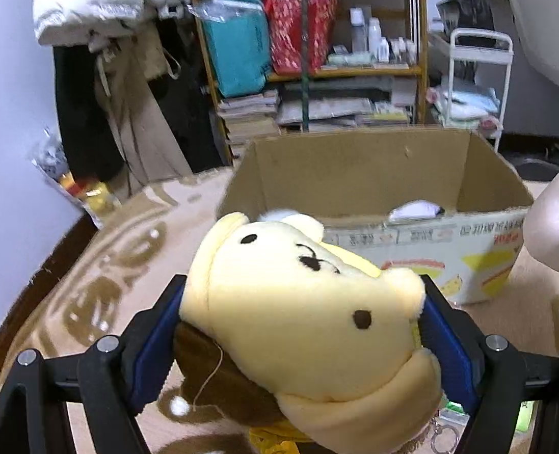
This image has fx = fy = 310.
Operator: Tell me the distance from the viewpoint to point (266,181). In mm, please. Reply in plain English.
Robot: Around 344 mm.
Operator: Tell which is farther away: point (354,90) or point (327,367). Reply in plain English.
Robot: Point (354,90), by depth.
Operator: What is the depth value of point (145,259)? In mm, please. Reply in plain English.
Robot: It's about 365 mm away.
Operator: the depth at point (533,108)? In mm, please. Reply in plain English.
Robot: Around 969 mm.
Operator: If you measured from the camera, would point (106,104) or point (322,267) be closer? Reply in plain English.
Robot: The closer one is point (322,267).
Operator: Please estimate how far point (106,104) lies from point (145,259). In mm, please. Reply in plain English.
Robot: Straight line: 713 mm.
